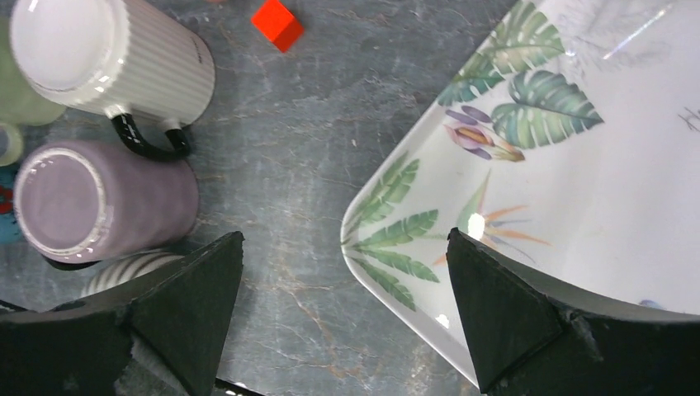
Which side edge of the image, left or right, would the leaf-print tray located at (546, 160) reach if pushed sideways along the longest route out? Left.
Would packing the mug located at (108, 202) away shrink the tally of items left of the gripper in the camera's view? Yes.
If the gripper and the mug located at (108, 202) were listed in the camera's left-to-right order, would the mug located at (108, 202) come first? Yes.
